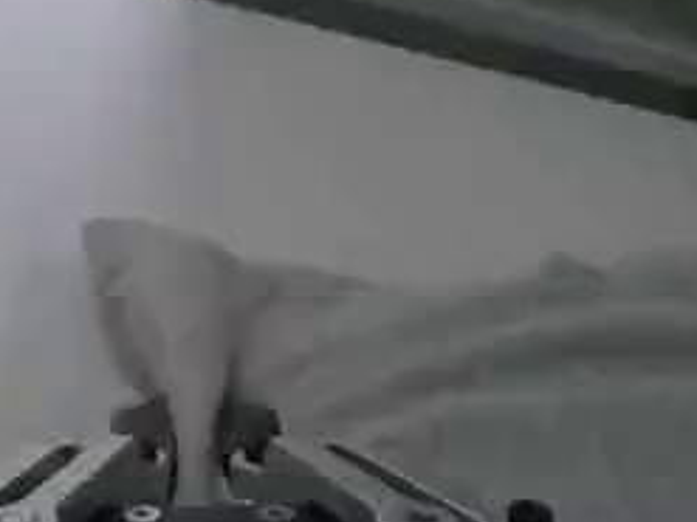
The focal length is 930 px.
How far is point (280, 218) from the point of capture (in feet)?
1.140

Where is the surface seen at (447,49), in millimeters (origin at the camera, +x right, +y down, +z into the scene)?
(152, -345, 1565)

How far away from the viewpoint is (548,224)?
43.6 centimetres

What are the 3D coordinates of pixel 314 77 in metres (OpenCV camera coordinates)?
(-0.019, -0.099, 0.506)

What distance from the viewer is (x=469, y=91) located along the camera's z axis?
0.579 m

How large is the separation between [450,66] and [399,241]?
0.899 ft

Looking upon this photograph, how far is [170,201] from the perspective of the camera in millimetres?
329

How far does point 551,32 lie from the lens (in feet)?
3.939

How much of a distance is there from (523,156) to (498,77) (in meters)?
0.134

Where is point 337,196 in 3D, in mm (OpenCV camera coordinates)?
(-6, -26, 382)

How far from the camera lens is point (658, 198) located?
51.5 centimetres

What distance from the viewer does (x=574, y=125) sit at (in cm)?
58.2

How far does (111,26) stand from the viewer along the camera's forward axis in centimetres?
46.6

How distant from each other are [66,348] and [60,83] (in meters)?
0.185

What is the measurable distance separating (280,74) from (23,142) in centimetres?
19.2

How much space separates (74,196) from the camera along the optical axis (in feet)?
1.006
